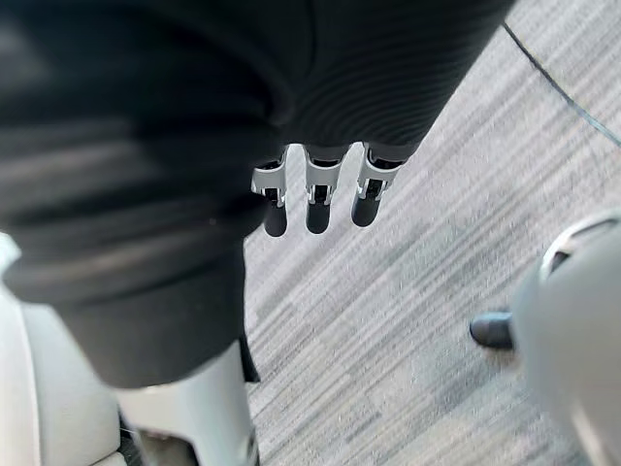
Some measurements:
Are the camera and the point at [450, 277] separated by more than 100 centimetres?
No.

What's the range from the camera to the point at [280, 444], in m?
0.677 metres.

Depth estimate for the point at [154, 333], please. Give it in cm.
5.8 centimetres.

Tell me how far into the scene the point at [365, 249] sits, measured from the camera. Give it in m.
0.620 metres.

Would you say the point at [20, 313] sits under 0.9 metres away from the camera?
Yes.

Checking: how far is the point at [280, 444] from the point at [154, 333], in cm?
76.0 centimetres.

